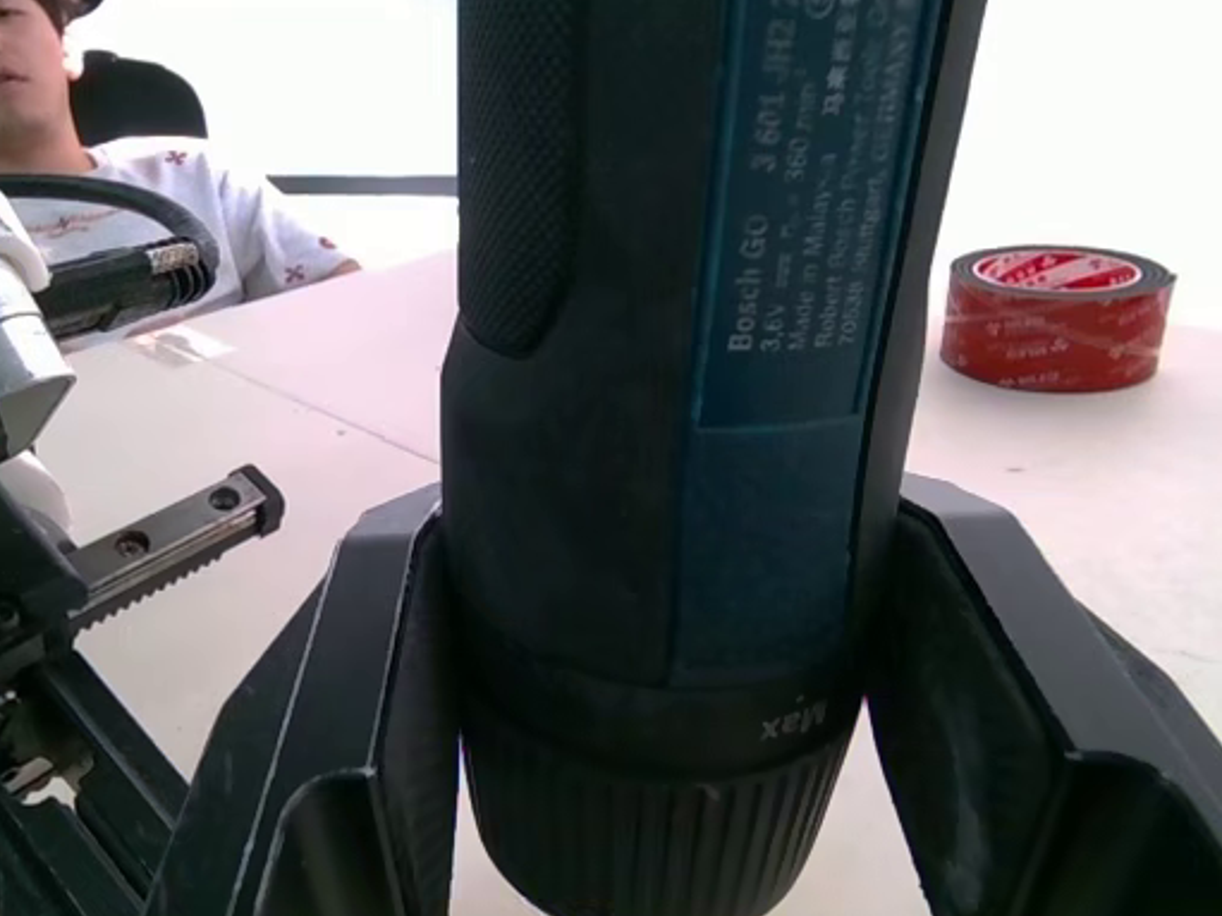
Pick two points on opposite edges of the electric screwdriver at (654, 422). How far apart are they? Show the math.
Actual span ≈ 3.5 cm
Endpoints: (444, 415), (908, 432)
Apparent span = sqrt((908 - 444)^2 + (432 - 415)^2) = 464 px
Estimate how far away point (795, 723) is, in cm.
7.5
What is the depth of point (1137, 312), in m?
0.494
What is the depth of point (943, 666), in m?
0.069
